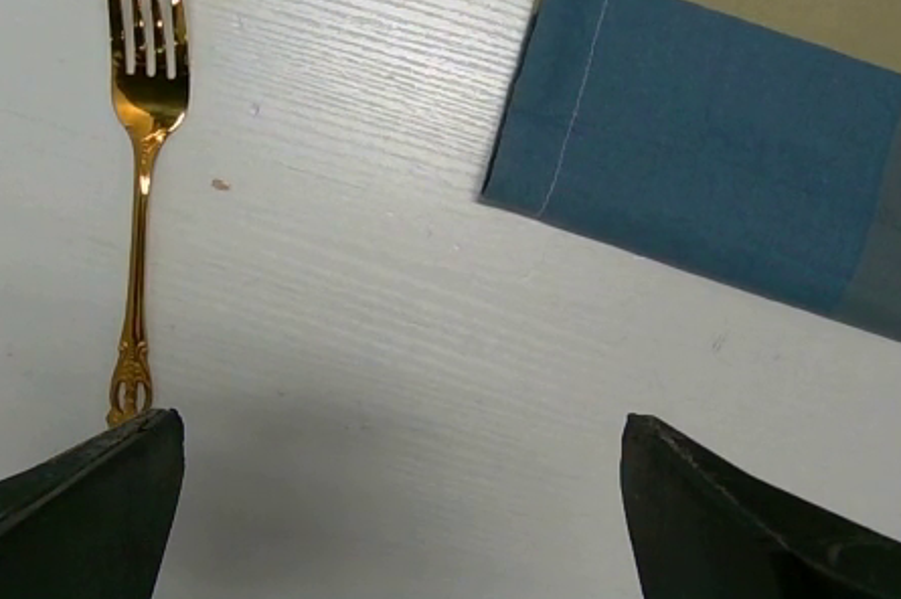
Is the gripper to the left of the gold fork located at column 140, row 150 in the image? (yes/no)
No.
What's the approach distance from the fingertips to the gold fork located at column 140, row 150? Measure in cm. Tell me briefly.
Around 14.6 cm to go.
